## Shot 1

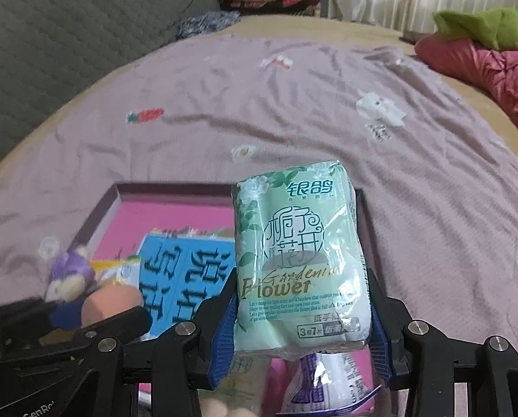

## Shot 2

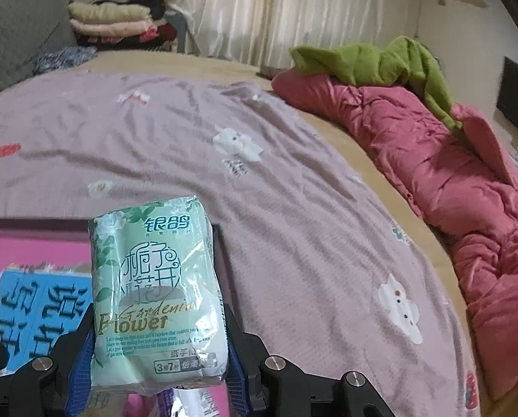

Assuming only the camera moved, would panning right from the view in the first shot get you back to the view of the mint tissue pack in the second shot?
yes
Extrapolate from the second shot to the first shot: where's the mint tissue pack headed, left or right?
right
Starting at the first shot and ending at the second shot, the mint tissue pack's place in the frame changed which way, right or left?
left
